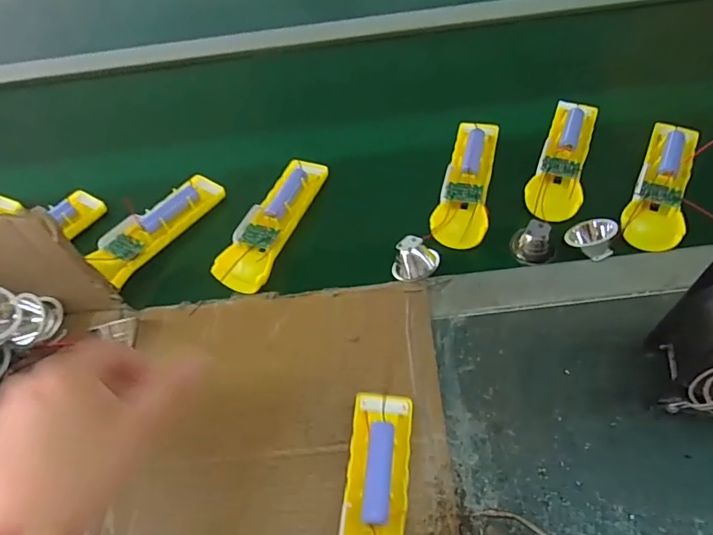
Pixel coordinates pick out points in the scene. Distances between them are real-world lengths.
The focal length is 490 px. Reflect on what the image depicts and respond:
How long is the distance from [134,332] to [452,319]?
0.271 m

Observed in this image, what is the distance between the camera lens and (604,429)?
35.3 centimetres

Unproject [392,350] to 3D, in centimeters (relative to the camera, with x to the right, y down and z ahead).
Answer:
(3.0, 6.8, 40.0)

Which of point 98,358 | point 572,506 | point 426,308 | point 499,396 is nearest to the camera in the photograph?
point 98,358

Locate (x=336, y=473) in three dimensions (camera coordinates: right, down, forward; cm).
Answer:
(-1.4, 15.2, 36.3)

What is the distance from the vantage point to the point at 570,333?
0.392 meters

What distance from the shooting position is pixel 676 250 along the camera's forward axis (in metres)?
0.385

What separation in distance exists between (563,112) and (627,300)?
7.99 inches

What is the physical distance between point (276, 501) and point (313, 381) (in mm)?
90

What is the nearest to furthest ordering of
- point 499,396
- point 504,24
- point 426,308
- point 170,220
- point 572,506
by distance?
point 572,506 → point 499,396 → point 426,308 → point 170,220 → point 504,24

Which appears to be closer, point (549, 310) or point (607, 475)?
point (607, 475)

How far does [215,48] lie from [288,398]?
55.1cm

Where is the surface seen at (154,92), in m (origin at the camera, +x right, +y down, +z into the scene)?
(-0.298, -0.260, 0.749)

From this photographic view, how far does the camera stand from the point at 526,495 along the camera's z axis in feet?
1.113

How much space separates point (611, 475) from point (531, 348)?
0.346 ft

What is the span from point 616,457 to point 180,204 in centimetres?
43.8

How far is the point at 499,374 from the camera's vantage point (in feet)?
1.268

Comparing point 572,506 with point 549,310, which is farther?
point 549,310

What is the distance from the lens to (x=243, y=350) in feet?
1.369

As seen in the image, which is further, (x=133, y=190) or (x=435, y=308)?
(x=133, y=190)

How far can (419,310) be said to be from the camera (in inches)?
16.31

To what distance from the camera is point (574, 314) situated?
15.62 inches

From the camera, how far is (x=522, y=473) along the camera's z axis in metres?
0.347
